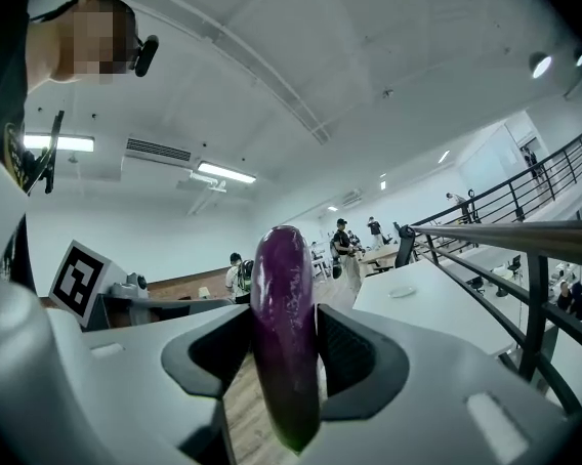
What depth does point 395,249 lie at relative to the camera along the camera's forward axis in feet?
7.331

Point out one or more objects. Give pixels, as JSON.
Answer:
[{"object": "purple eggplant", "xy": [285, 320]}]

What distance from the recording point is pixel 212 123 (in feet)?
6.211

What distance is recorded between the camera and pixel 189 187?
2850 mm

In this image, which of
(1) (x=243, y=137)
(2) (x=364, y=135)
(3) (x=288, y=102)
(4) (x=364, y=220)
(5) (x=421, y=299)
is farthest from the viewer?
(4) (x=364, y=220)

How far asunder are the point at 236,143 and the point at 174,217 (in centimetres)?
200.2

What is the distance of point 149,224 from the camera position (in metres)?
2.390

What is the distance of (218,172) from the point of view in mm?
2294

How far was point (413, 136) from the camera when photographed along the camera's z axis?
2.294 m

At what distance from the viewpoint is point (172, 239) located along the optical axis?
8.849ft

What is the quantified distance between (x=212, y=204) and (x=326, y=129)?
10.533 feet

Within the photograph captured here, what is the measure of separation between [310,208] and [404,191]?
529.7 cm

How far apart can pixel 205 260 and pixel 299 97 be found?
3568mm

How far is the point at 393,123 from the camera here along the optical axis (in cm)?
241.2

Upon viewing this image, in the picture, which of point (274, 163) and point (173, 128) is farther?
point (274, 163)

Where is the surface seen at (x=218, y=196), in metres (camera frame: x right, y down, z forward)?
(-1.738, -0.878, 3.466)

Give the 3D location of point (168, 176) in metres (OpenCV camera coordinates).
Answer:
(-1.792, -0.819, 1.836)

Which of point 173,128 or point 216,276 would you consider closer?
point 173,128
